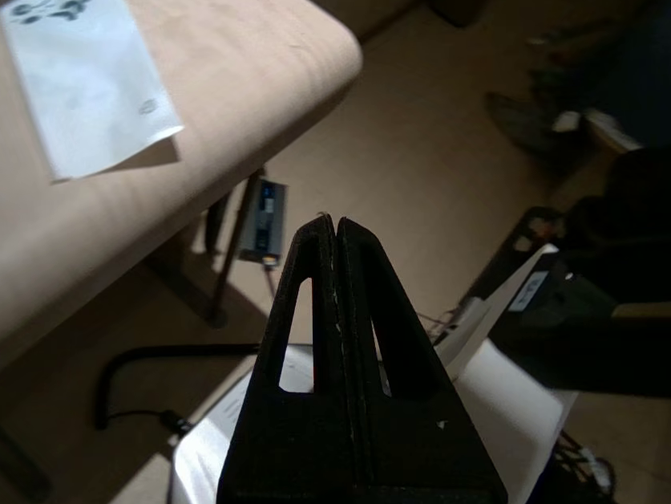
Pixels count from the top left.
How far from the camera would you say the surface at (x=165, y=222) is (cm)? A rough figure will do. Somewhere near 38 centimetres.
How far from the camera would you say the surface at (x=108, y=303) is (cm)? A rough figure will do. Somewhere near 114 centimetres.
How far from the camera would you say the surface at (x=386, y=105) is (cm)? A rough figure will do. Somewhere near 168 centimetres.
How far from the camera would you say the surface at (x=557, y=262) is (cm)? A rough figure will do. Somewhere near 36 centimetres.
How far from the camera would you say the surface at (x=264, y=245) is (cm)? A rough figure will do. Somewhere near 128 centimetres.
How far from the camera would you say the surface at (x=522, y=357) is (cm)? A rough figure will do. Somewhere near 31 centimetres.
